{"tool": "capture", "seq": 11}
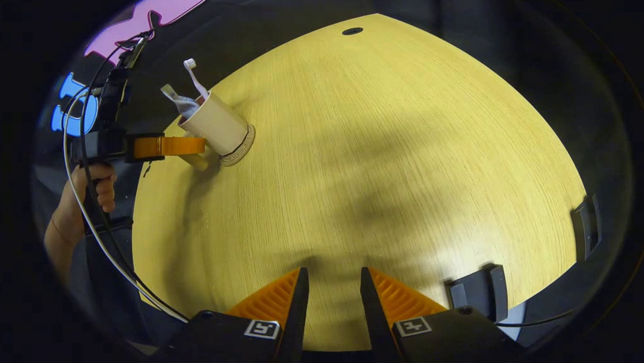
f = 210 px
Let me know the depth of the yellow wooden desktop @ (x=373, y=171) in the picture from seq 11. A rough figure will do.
About 21 cm

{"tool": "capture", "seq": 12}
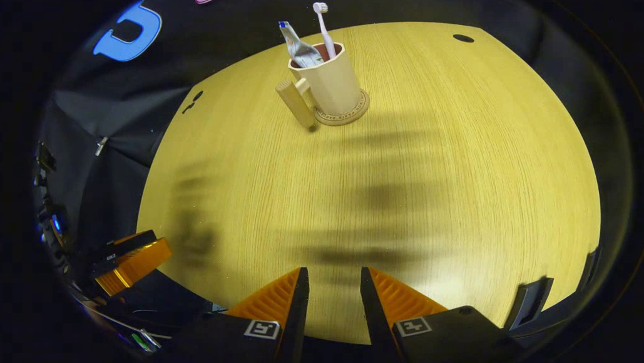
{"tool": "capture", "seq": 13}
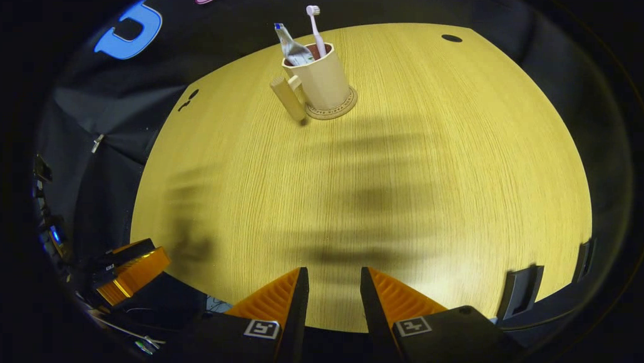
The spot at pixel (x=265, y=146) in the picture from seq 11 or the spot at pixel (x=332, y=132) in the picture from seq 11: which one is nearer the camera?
The spot at pixel (x=332, y=132) in the picture from seq 11

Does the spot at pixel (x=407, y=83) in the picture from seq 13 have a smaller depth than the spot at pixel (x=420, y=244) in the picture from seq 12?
No

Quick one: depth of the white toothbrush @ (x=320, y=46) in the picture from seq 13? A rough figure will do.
About 23 cm

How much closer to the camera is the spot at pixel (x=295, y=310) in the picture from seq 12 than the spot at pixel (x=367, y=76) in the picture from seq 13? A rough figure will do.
23 cm

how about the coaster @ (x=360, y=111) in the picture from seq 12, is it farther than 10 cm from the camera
Yes

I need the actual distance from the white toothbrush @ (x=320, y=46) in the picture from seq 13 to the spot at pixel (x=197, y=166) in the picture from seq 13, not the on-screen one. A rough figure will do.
About 36 cm

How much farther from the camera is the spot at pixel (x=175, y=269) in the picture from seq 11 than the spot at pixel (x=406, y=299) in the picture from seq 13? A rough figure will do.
21 cm

